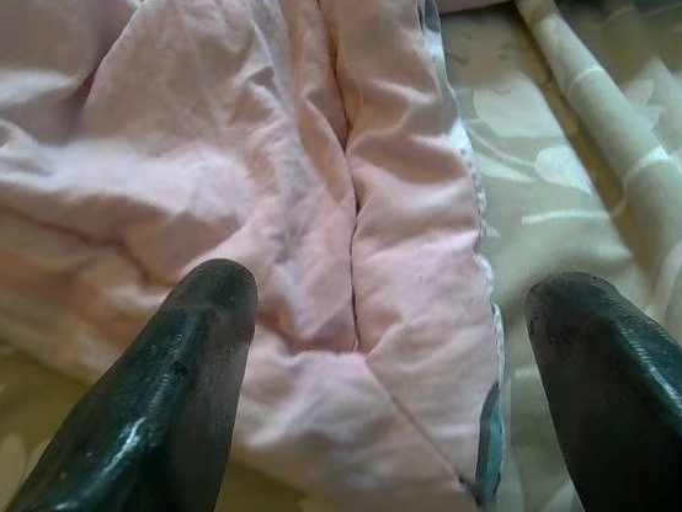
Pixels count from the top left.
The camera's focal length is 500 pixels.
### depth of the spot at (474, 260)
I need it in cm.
Its depth is about 17.4 centimetres.

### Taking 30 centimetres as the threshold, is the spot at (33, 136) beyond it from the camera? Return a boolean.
false

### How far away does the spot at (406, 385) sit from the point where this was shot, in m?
About 0.154 metres.

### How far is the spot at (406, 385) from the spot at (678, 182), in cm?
Around 13.7 centimetres.

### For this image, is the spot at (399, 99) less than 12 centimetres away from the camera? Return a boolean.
false

